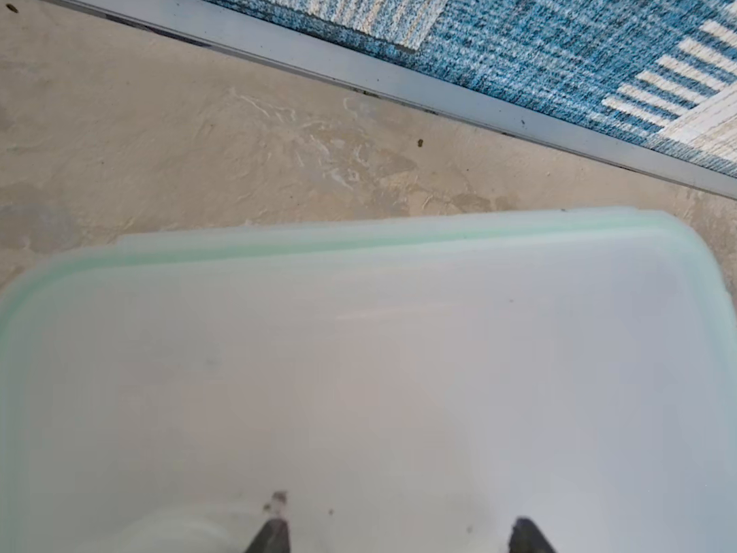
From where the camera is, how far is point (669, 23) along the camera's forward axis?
0.247 m

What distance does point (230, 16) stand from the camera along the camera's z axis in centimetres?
20.7

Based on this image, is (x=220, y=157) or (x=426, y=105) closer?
(x=220, y=157)

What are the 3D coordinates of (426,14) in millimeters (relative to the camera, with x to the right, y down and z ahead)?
(32, -131, 244)

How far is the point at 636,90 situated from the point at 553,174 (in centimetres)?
9.5

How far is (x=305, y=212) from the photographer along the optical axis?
7.81 inches

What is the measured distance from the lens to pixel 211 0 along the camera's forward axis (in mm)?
225

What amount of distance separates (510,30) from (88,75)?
0.683 feet

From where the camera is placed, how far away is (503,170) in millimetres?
253

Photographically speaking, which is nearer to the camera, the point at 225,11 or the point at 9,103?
the point at 9,103

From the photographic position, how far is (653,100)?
301 millimetres

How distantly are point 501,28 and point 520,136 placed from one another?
57mm

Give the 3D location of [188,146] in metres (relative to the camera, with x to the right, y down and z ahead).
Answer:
(-0.070, -0.048, 0.186)

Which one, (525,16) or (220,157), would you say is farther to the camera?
(525,16)

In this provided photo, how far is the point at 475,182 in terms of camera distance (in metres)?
0.243

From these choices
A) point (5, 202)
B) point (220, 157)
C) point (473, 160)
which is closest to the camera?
point (5, 202)

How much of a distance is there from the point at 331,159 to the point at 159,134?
69 millimetres

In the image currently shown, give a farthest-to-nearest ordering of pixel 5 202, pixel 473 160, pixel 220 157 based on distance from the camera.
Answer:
1. pixel 473 160
2. pixel 220 157
3. pixel 5 202

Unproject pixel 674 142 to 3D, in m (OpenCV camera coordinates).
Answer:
(0.240, -0.098, 0.341)

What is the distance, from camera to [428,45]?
10.26 inches

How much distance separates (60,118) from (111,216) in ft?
0.124

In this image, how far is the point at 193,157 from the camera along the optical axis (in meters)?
0.186

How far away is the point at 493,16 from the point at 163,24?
0.164 metres
